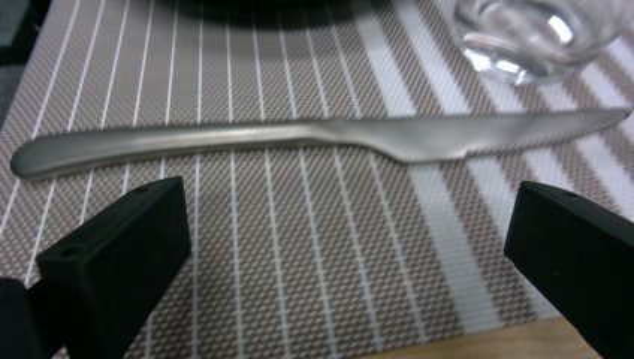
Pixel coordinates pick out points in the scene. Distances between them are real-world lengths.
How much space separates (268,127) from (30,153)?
0.266 ft

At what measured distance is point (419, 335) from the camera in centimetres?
9.1

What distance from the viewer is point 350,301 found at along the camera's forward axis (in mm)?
95

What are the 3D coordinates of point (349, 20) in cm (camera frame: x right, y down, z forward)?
(1.7, -7.8, 15.9)

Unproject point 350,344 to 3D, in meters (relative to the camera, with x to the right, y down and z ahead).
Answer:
(0.010, 0.046, 0.090)

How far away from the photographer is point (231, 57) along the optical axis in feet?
0.476

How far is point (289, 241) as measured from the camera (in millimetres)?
104

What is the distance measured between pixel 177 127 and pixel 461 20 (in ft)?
0.442

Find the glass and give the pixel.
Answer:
(536, 35)

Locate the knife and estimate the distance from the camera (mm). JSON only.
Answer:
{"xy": [299, 139], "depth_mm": 118}

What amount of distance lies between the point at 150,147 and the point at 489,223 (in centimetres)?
12.0

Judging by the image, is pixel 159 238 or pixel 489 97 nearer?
pixel 159 238

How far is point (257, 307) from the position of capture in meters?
0.094

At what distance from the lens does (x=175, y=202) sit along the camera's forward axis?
0.260ft

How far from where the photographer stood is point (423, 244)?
10.4 centimetres

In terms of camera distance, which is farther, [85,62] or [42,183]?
[85,62]

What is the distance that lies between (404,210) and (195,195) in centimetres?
7.2

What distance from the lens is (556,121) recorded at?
0.125 meters

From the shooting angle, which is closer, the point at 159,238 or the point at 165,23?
the point at 159,238
